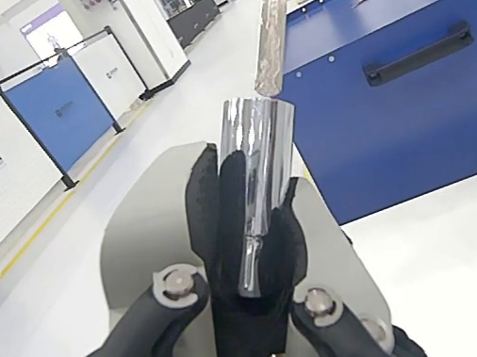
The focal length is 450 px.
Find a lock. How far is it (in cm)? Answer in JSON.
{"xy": [258, 175], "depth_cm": 11.1}
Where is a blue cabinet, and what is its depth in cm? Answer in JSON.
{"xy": [433, 71], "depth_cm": 60.2}
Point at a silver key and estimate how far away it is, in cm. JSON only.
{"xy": [273, 6], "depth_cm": 12.6}
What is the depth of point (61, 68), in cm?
495.7
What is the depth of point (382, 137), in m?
0.653
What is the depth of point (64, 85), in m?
4.891
